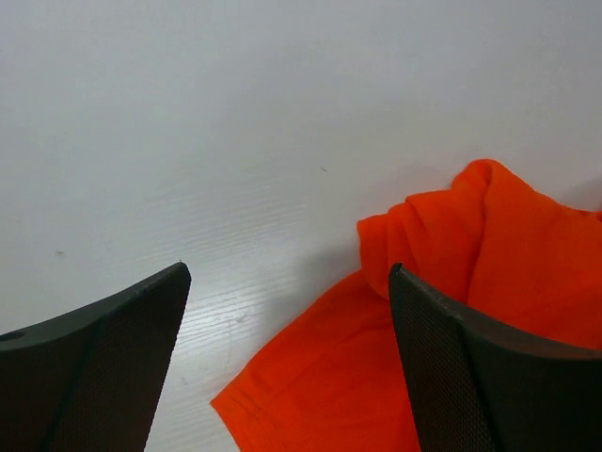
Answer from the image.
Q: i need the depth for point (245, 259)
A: 0.273 meters
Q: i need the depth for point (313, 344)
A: 0.256 meters
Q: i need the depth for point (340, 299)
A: 0.258 meters
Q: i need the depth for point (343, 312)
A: 0.257 meters
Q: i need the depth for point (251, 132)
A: 0.288 meters
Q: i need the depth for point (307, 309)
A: 0.262 meters
